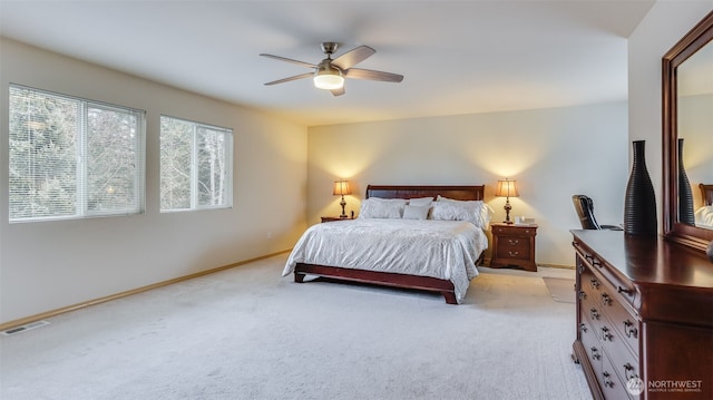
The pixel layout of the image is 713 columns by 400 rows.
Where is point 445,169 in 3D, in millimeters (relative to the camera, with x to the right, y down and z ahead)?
(1552, -527, 6160)

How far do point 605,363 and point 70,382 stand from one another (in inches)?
120

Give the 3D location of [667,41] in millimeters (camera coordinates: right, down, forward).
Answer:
(1950, -991, 2201)

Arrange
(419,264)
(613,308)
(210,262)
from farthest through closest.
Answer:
(210,262) > (419,264) > (613,308)

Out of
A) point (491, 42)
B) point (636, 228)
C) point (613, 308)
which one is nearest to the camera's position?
point (613, 308)

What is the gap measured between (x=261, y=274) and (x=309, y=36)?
3.29 meters

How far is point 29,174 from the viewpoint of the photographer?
3.25 m

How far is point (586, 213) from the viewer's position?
4215mm

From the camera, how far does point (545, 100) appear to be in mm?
5066

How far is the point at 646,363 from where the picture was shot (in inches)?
45.5

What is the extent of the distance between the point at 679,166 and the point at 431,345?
6.38 ft

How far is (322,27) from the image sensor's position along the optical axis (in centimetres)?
281

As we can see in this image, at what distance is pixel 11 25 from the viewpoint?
2824 millimetres

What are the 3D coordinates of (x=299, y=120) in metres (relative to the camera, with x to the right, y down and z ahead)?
(-1.09, -1.51, 6.71)

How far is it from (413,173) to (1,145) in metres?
5.31

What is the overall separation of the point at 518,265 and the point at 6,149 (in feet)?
20.1

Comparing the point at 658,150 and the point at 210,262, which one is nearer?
the point at 658,150

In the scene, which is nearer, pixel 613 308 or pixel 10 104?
pixel 613 308

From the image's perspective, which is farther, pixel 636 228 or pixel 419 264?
pixel 419 264

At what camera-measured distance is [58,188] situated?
11.4 feet

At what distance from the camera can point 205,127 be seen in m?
5.12

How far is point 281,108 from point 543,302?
4.56 meters

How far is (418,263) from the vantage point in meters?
3.89
